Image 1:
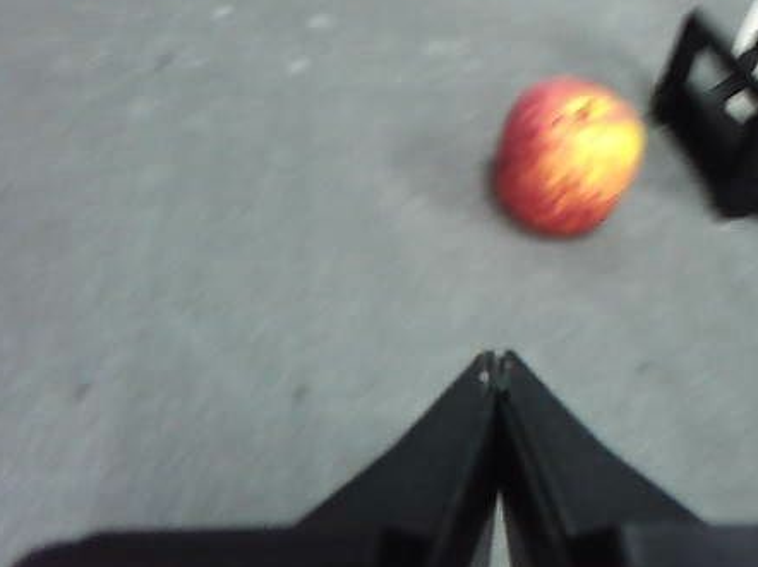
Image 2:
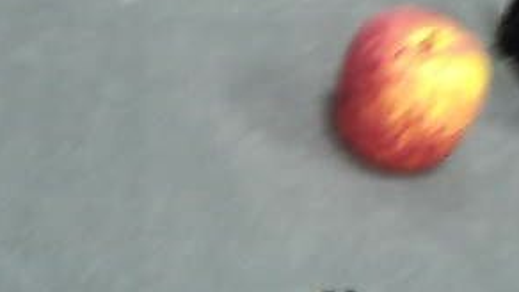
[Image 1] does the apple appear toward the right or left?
right
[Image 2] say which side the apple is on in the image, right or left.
right
